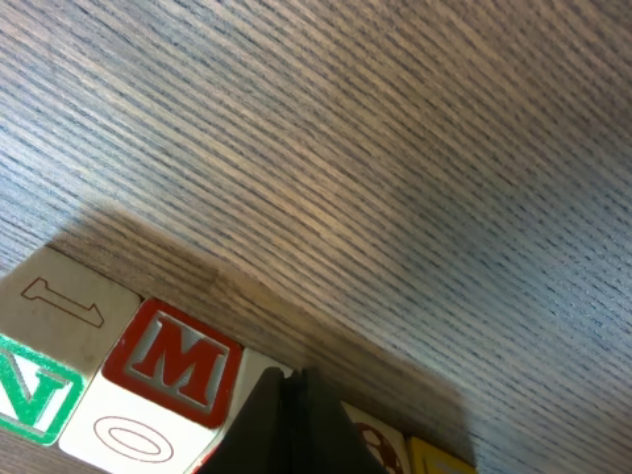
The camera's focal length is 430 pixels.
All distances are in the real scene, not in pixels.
Between point [519, 298] and point [21, 80], the distance is 12.9 cm.
Between point [477, 196] and point [462, 150], the distance is 1.2 cm.
Between point [65, 277] and point [441, 333], the distance is 10.0 cm.
The estimated depth of point [156, 73] from the camera is 8.9 cm.
The estimated depth of point [462, 150] from the camera is 9.5 cm.
Point [477, 196] lies at roughly 10.0 cm from the camera.
